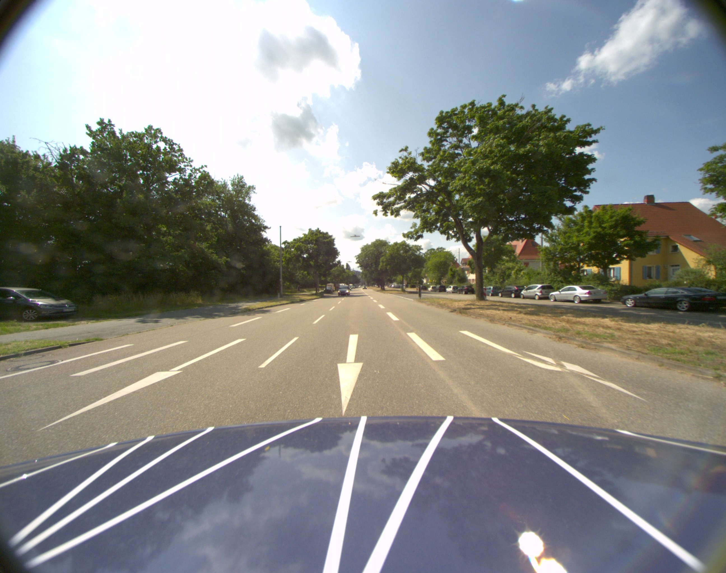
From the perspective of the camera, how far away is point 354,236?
33.6 meters

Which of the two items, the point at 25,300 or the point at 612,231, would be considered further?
the point at 612,231

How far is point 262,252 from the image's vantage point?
4065cm

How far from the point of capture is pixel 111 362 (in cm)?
631

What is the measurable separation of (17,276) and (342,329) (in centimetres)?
2082

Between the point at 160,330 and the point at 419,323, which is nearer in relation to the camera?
the point at 419,323

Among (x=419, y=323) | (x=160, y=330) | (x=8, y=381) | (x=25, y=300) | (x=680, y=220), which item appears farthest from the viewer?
(x=680, y=220)

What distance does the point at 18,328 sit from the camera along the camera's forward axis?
10640 mm

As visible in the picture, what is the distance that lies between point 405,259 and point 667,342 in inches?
1671

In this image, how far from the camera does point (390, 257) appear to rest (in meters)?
47.8

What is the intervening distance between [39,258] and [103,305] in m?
5.08

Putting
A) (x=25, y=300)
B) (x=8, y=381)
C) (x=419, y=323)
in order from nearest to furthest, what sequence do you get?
(x=8, y=381) < (x=419, y=323) < (x=25, y=300)

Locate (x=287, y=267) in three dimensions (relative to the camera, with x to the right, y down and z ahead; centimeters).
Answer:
(-1402, -390, 4658)

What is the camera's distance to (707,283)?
15.3 meters

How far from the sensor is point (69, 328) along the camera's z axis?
36.6 feet

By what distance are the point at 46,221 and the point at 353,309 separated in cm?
2147

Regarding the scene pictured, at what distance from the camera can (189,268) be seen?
96.1 ft

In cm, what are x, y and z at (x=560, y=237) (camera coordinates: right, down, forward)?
(1963, -524, 2560)

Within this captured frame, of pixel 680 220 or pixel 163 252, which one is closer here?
pixel 163 252

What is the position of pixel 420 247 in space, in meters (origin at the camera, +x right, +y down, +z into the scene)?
(10.89, -8.07, 49.29)

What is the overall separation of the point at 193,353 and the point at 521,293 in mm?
31204

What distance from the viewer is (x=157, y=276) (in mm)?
21959

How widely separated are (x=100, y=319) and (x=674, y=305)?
31.7m
